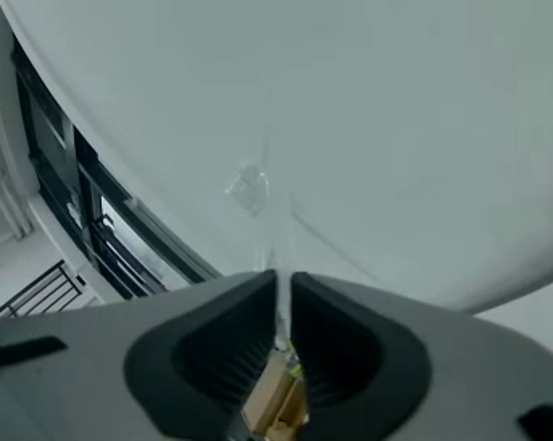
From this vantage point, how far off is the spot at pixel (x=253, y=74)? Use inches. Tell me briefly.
Somewhere near 15.4 inches.
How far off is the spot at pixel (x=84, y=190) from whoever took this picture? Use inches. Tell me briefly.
About 74.7 inches from the camera.
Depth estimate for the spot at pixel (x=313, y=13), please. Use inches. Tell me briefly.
Looks like 11.2 inches.
